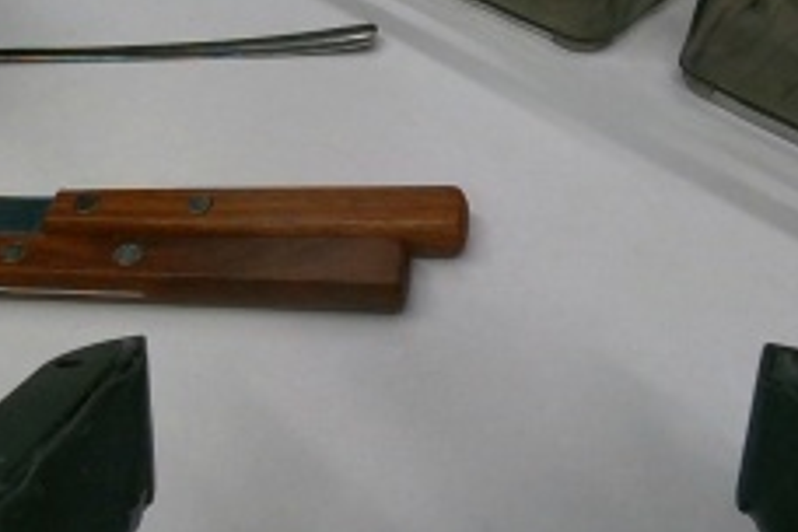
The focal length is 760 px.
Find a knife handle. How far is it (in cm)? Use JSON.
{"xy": [414, 215], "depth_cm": 16.9}
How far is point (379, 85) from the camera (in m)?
0.214
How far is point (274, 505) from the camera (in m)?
0.139
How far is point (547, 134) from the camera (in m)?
0.199
